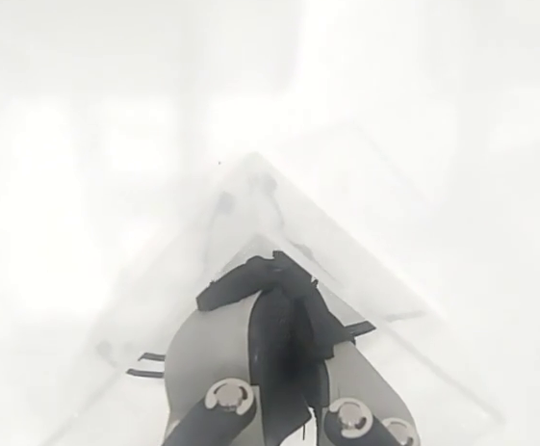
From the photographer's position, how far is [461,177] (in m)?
0.13

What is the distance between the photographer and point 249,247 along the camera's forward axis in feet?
0.44

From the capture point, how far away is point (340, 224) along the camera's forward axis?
0.432 ft

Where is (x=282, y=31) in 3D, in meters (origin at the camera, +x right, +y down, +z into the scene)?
(0.003, -0.043, 0.110)

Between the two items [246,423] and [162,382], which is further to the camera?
[162,382]

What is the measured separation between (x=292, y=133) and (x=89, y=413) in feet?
0.44

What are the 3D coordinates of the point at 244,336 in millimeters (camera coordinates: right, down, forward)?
(-7, 30, 107)

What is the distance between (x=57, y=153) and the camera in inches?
4.77

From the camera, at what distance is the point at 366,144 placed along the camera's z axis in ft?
0.40

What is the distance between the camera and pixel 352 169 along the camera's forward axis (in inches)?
4.89

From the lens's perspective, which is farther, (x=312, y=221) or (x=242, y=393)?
(x=312, y=221)

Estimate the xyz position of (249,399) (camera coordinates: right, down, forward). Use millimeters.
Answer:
(-4, 38, 87)

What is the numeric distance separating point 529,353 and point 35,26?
7.34 inches

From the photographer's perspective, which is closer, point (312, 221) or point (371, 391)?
point (371, 391)

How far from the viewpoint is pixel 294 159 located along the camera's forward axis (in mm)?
123

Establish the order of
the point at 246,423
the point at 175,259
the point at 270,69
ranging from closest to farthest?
the point at 246,423 < the point at 270,69 < the point at 175,259

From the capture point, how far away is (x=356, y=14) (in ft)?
0.36

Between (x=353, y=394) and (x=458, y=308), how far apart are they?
71 mm

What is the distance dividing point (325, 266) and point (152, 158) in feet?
0.20

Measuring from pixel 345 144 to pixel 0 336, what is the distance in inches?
5.10

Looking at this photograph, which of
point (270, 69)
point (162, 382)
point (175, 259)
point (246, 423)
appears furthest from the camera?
point (162, 382)

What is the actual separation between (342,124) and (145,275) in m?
0.07

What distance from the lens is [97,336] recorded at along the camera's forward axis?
148 mm
